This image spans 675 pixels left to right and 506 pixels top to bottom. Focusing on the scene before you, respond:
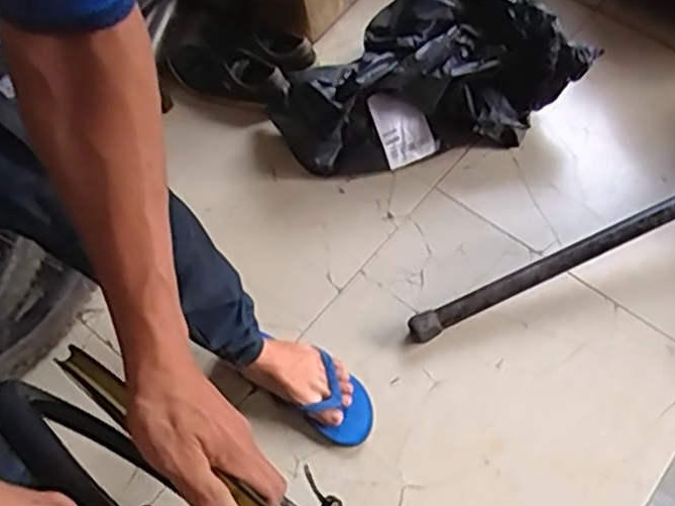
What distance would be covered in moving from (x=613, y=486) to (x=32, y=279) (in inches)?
40.50

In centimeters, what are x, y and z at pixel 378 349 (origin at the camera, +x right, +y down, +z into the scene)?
(7.1, 16.3, 122.8)

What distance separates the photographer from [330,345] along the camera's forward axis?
1.24 m

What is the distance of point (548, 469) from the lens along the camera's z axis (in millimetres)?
1136

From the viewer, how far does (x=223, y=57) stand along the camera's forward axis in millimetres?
1434

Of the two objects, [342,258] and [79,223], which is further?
[342,258]

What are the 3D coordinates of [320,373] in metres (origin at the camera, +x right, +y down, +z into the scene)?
(-0.026, 0.193, 1.178)

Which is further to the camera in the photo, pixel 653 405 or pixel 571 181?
pixel 571 181

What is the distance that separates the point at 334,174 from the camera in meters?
1.39

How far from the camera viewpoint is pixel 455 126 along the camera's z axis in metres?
1.36

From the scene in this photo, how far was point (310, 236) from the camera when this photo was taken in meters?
1.33

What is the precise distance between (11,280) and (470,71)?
871 millimetres

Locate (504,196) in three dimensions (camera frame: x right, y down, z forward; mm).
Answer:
(315, -106, 1341)

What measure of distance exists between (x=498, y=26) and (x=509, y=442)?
27.82 inches

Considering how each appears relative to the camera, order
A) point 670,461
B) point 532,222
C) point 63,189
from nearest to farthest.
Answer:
point 63,189 < point 670,461 < point 532,222

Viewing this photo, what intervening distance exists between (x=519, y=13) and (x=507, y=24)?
2.9 centimetres

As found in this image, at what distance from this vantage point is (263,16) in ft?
4.82

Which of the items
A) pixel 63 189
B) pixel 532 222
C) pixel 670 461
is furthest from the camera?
pixel 532 222

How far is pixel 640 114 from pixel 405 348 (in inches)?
28.92

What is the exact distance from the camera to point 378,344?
1231mm

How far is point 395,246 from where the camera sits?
4.322 ft

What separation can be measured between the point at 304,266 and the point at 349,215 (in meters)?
0.13
